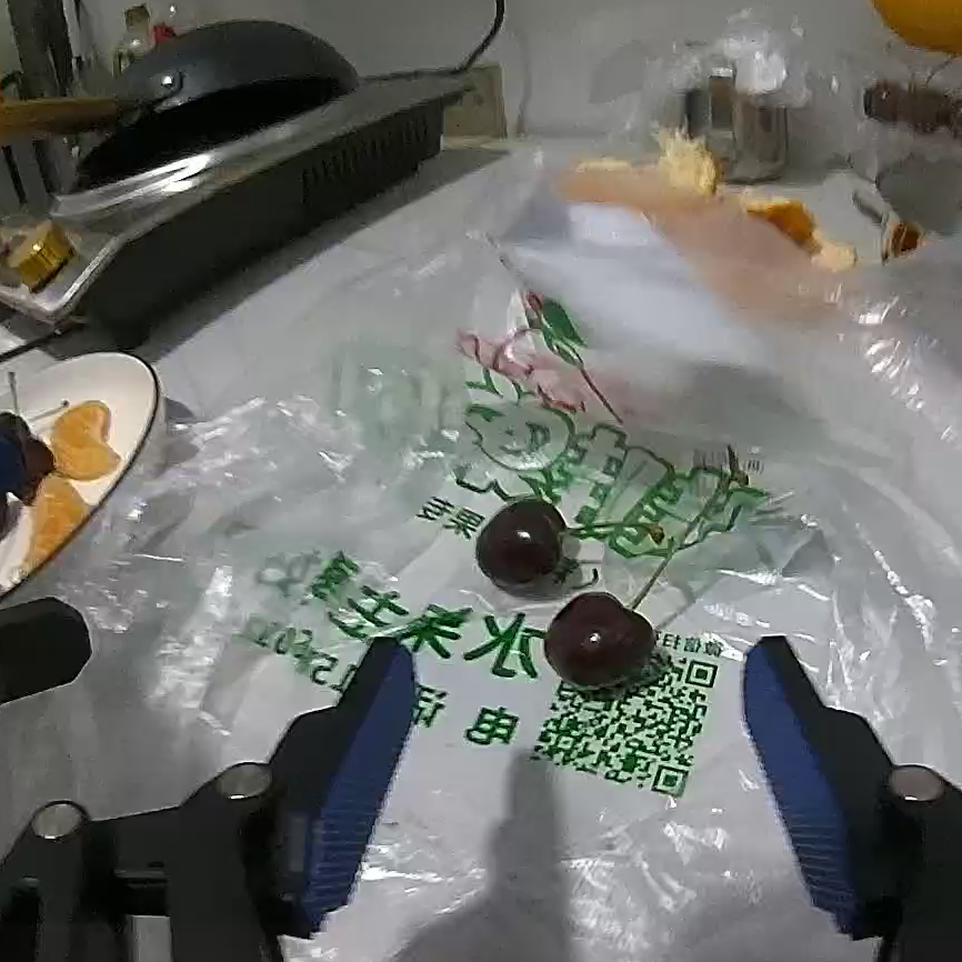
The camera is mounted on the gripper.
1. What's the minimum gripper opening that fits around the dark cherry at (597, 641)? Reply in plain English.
Something like 0.026 m.
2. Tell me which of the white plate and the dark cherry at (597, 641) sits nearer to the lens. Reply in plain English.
Looks like the dark cherry.
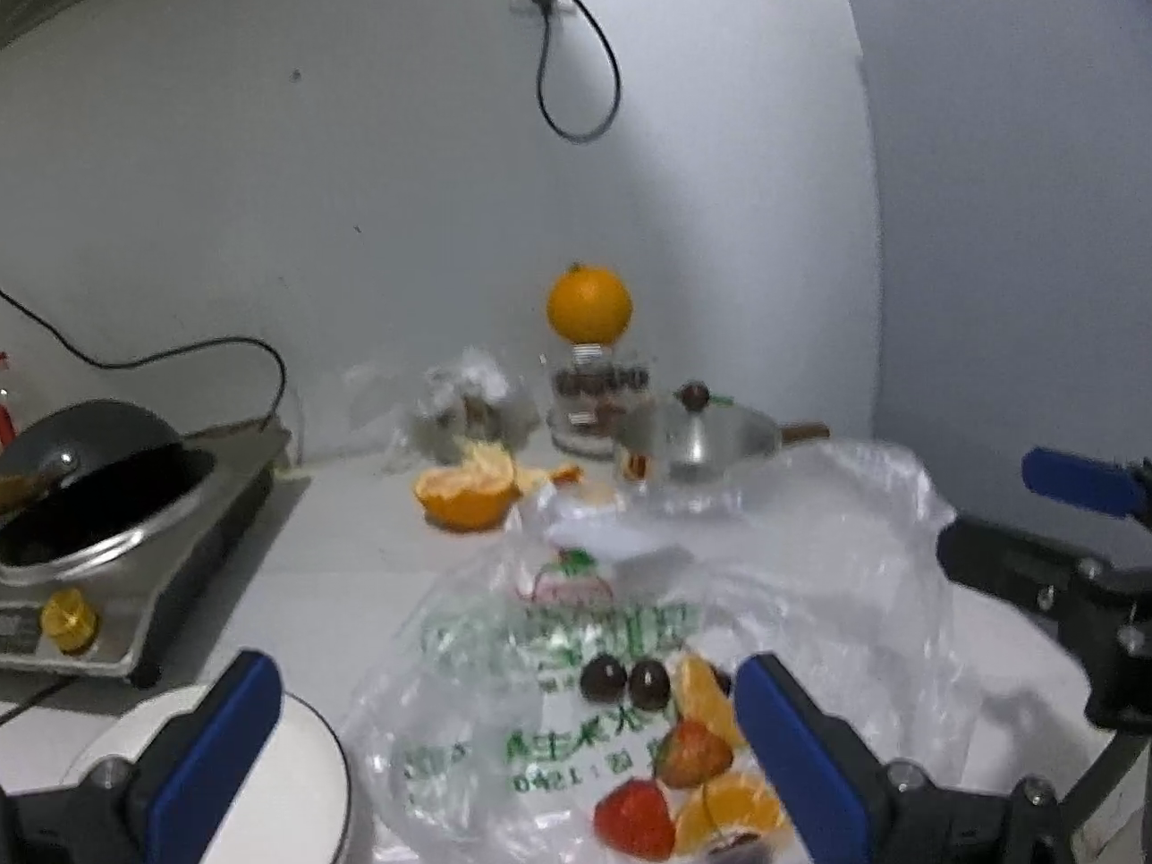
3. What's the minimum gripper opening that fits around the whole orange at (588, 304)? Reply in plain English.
Something like 0.093 m.
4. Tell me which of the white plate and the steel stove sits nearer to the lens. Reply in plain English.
Looks like the white plate.
